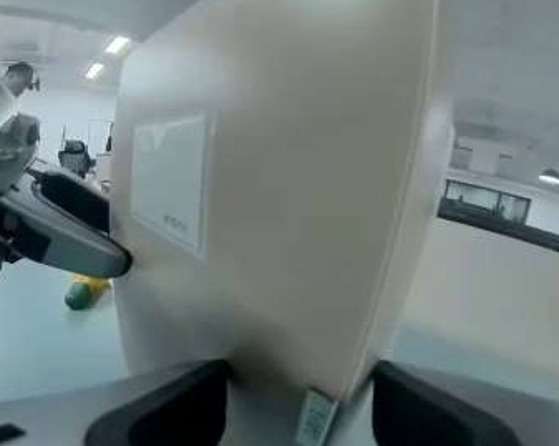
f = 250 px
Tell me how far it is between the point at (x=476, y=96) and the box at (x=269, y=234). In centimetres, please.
553.9 cm

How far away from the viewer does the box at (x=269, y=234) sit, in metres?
0.095 m

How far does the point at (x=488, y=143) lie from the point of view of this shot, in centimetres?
462.9 cm

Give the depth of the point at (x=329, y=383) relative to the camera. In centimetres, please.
8.1 cm

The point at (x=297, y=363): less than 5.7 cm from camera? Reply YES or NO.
NO

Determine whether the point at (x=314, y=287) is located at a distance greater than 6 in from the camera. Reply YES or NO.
NO

